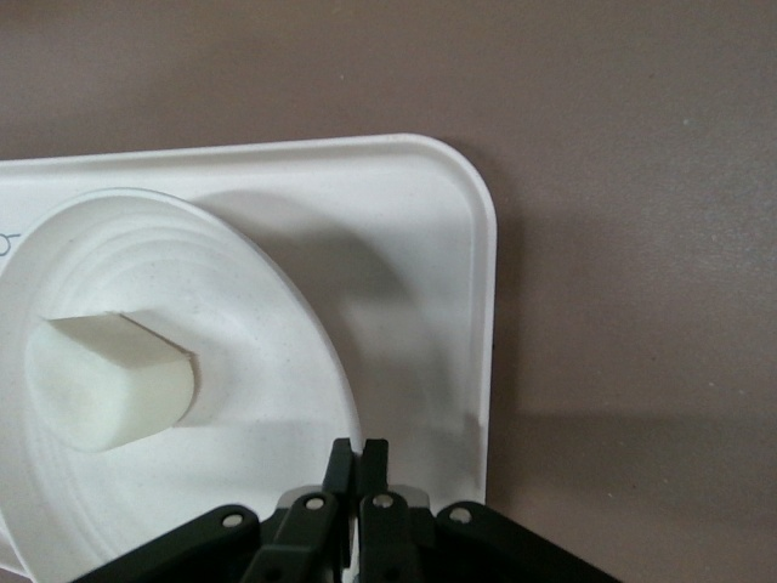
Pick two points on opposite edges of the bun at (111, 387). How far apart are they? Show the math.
Actual size ~ 5.6 cm
Opposite edges: (104, 313), (118, 446)
Size in the image = sqrt((118 - 104)**2 + (446 - 313)**2) = 134 px
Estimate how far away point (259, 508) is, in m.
0.203
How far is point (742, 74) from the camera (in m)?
0.139
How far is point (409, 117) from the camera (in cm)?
17.4
